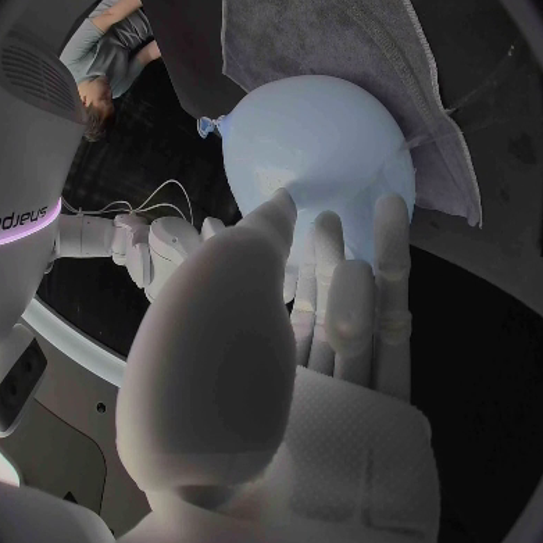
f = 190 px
Work out how far pixel column 336, row 102 is from the camera's viewpoint. (Unit: centimeters)
10.1 cm
Work out how far pixel column 129, row 134 is from the camera's viewpoint. (Unit: centimeters)
84.5 cm
Work out how far pixel column 190, row 146 is from the camera's viewpoint. (Unit: centimeters)
99.0 cm
Work out how far pixel column 375, row 160 is from the camera's viewpoint. (Unit: centimeters)
10.3 cm
Work out how far pixel column 104, row 347 is from the camera's viewpoint. (Unit: centimeters)
114.4 cm
Work out how far pixel column 304, row 136 is from the camera's viewpoint. (Unit: centimeters)
10.6 cm
What is the depth value of pixel column 333, row 132 (centimeters)?
10.2 cm
